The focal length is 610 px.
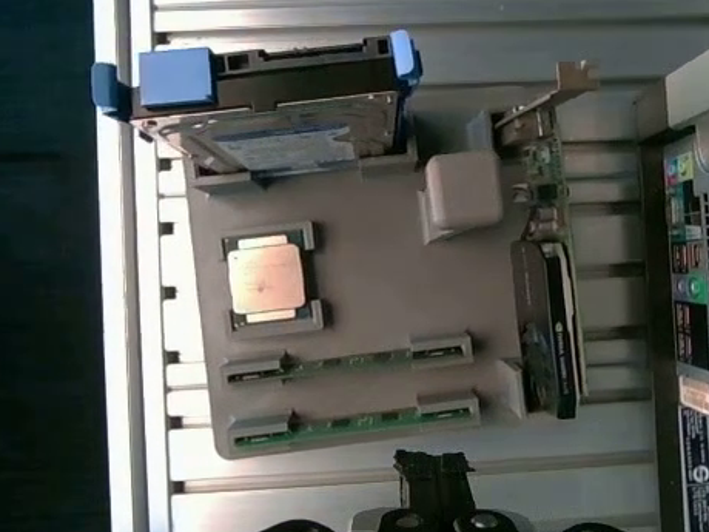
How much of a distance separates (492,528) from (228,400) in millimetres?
295

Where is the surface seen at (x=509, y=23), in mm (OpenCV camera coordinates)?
(100, -157, 379)

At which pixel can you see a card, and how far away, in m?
(547, 312), 0.297 m

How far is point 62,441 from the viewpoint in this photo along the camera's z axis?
122.9 centimetres

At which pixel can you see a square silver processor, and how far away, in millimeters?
[264, 275], 361 millimeters

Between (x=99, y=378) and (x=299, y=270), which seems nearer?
(x=299, y=270)

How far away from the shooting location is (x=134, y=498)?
0.387 meters

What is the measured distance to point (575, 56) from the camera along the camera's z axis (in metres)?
0.377

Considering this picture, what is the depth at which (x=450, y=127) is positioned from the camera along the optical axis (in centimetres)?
37.1

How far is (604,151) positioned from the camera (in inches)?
14.89

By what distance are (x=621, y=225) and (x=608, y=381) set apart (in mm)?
100

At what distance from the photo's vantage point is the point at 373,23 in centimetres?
38.2

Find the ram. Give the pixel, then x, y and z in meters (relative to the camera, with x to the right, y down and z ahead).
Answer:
(352, 421), at (-0.001, 0.092, 0.363)

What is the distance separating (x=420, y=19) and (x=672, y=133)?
0.559 ft

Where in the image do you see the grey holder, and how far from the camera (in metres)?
(376, 266), 0.372 metres

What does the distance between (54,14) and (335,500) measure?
123.4 centimetres

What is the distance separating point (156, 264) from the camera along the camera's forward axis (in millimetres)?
387

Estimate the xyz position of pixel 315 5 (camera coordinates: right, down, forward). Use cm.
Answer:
(-2.5, -16.6, 38.3)

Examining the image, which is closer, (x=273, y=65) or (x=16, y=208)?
(x=273, y=65)

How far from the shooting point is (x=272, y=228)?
363 mm

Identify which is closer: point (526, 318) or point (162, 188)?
point (526, 318)

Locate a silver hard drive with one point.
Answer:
(290, 142)
